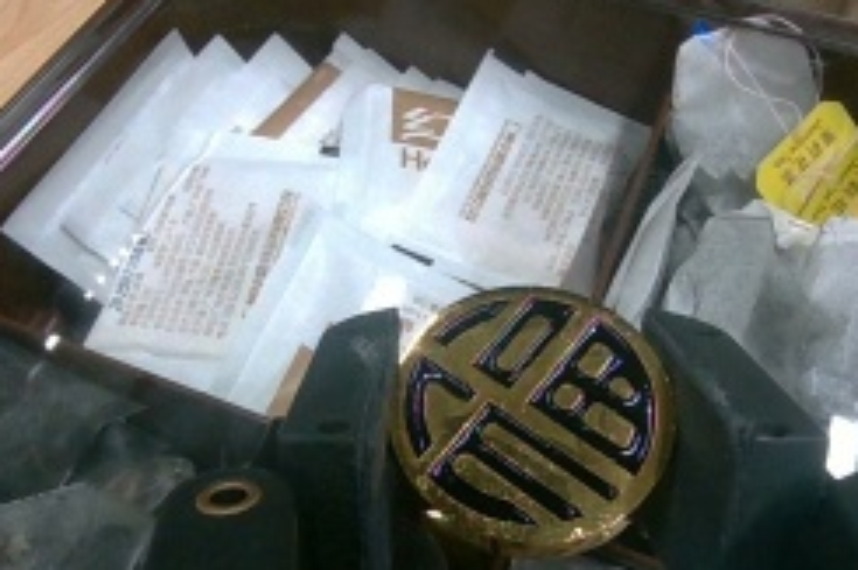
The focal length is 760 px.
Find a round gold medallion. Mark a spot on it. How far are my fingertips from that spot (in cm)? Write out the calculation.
Where the fingertips would meet: at (513, 400), depth ≈ 11.4 cm
Round gold medallion: at (534, 421), depth ≈ 8.9 cm
Forward = object depth − fingertip depth = 8.9 − 11.4 = -2.5 cm
Right of the fingertips ≈ 0.0 cm
Down from the fingertips ≈ 0.1 cm
Total distance = √(forward² + right² + down²) = √((-2.5)² + 0.0² + 0.1²) = 2.5 cm
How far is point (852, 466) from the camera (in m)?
0.116
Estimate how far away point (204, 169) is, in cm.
18.2
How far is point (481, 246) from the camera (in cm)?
17.4
